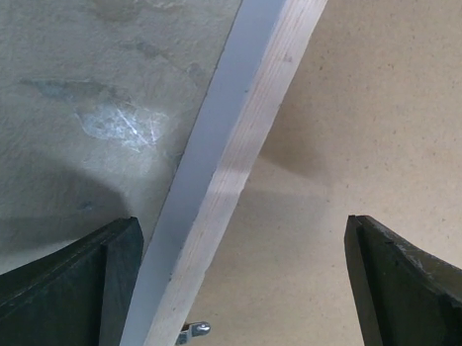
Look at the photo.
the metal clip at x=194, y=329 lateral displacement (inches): 1.0 to the left
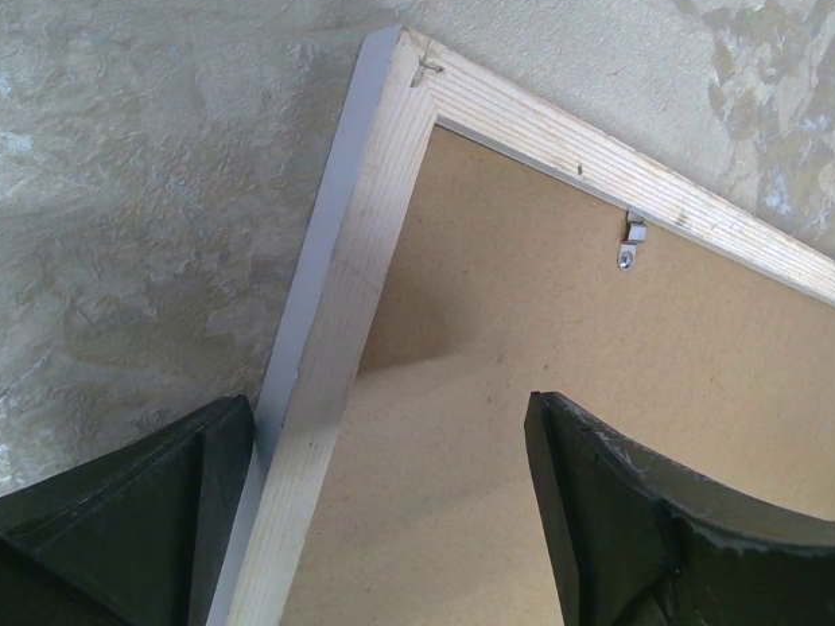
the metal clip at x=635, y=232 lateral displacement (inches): 3.2 to the right
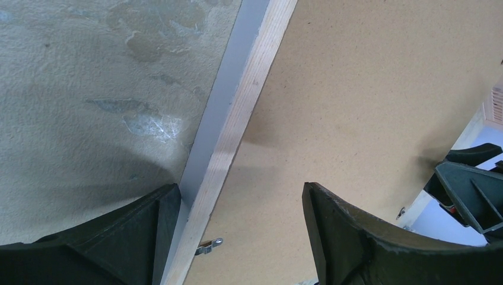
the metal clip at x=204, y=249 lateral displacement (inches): 1.1 to the left
